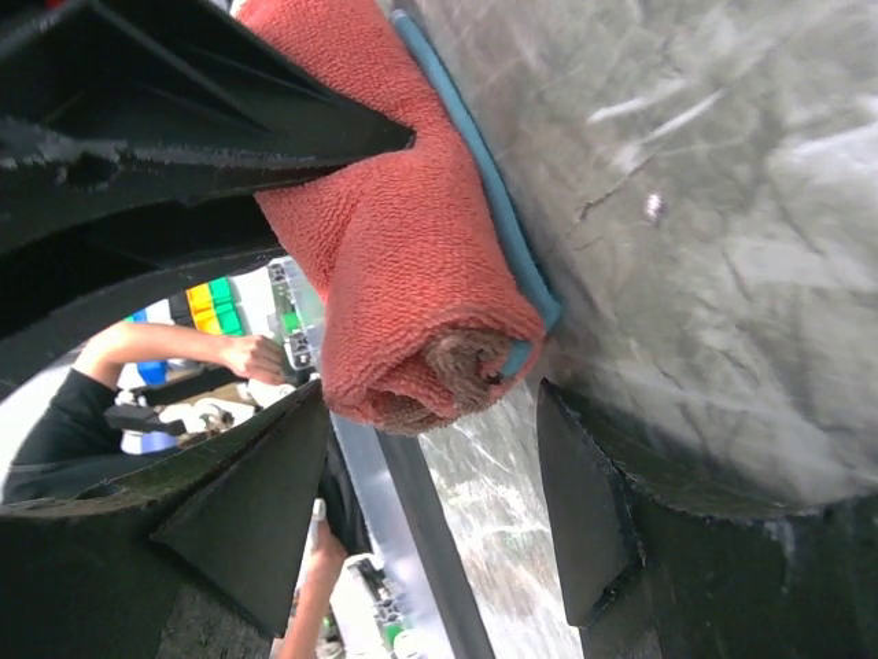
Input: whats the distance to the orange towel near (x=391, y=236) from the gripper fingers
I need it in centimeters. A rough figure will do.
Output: 5 cm
